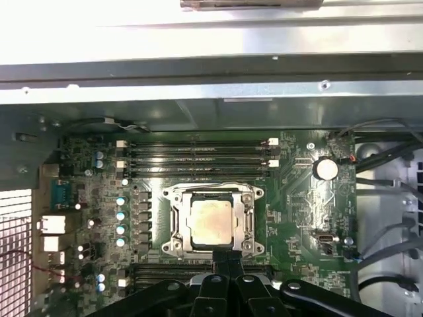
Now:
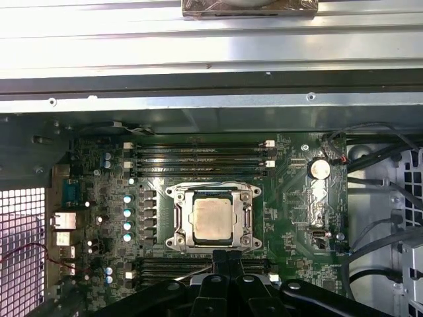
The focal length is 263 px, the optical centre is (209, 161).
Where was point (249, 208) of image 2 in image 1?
[251, 211]
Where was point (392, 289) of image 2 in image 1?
[403, 297]
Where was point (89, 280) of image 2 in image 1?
[80, 287]
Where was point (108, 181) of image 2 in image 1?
[101, 182]
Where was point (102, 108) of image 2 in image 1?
[86, 99]
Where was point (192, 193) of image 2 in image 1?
[189, 195]
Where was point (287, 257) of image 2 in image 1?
[291, 264]
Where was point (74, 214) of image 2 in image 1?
[63, 217]
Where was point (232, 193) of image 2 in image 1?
[233, 194]
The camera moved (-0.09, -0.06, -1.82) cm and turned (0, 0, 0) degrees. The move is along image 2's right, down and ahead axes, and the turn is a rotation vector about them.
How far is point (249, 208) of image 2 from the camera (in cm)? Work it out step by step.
Match in image 1: (251, 211)
Lens distortion: small
Without the rotation = (251, 211) rotated by (0, 0, 0) degrees = (251, 211)
Parallax in y = 211 - 208 = 3 px, too small to triangulate
Depth ~ 27.4 cm
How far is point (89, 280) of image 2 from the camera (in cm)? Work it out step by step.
Match in image 1: (80, 287)
Lens distortion: small
Without the rotation = (80, 287) rotated by (0, 0, 0) degrees = (80, 287)
Parallax in x = 80 - 89 = -9 px, too small to triangulate
Depth ~ 28.6 cm
